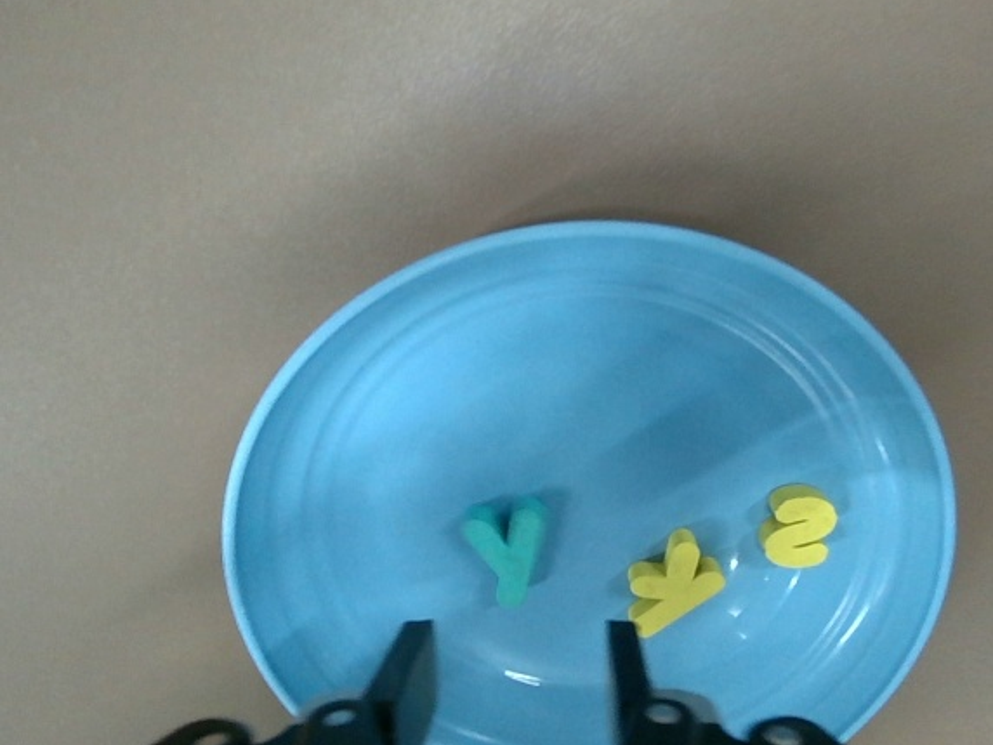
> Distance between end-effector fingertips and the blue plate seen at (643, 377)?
7.8 cm.
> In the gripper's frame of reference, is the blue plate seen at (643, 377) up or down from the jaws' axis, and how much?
6.8 cm up.
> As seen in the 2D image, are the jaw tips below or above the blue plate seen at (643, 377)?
Below.
